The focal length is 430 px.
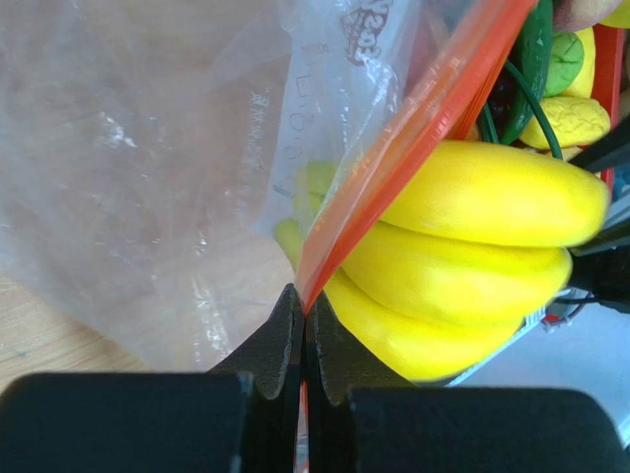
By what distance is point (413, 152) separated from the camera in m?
0.124

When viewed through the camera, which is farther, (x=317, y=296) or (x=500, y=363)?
(x=500, y=363)

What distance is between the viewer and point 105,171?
29.0 cm

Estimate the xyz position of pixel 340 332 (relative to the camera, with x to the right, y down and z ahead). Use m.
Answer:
(0.006, 0.023, 0.101)

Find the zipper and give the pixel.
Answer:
(419, 123)

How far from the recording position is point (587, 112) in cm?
41.5

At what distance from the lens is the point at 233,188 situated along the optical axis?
0.341 m

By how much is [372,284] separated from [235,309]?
0.213m

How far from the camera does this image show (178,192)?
31.8 cm

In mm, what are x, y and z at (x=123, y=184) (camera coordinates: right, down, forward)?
(-136, -36, 298)

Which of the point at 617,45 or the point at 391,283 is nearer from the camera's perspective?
the point at 391,283

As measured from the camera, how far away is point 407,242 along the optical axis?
168 millimetres

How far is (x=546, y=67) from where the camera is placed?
342 millimetres

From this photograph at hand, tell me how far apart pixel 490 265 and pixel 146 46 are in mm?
262

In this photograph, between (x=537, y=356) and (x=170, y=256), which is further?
(x=537, y=356)

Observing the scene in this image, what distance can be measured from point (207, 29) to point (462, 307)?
263 mm

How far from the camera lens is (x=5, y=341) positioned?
0.914 feet

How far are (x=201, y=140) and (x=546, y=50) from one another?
27.9 cm
